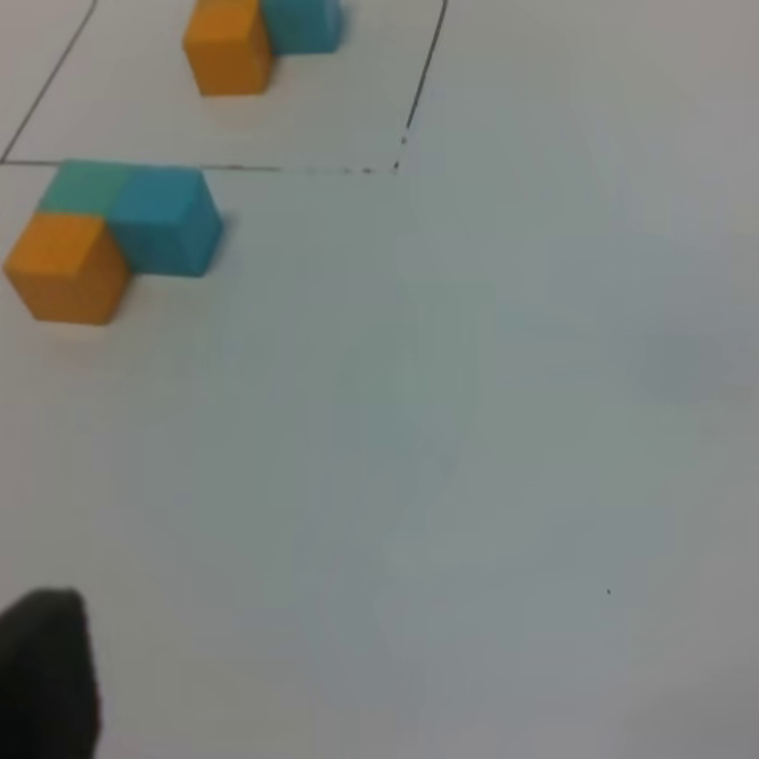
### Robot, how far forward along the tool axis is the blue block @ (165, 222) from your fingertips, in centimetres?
about 34.1 cm

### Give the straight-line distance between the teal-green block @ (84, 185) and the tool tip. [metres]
about 0.395 m

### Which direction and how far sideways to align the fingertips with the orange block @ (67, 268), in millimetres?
left 141 mm

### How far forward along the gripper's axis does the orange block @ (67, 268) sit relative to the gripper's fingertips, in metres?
about 0.324 m

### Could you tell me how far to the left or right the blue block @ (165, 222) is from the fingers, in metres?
left 0.099 m

